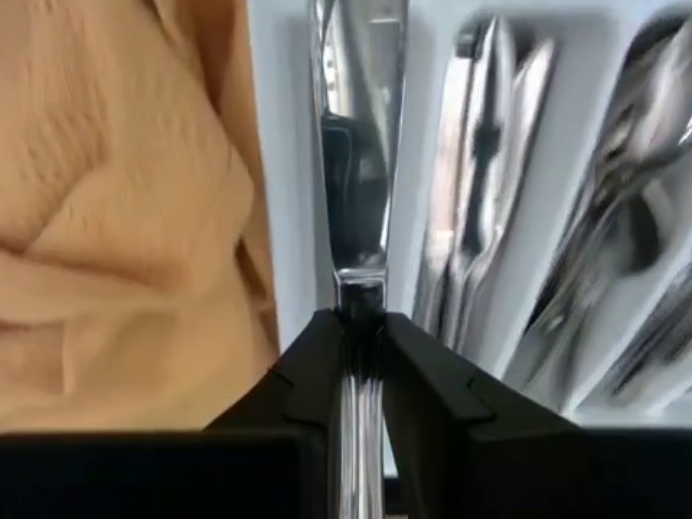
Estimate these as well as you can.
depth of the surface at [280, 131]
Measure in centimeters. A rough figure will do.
17 cm

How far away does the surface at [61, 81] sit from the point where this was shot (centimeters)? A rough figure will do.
16 cm

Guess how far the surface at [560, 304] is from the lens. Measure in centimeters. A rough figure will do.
26 cm

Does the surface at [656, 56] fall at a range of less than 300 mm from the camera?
yes

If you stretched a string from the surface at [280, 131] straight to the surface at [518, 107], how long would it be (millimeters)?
96 mm

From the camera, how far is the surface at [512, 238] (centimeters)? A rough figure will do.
23 cm

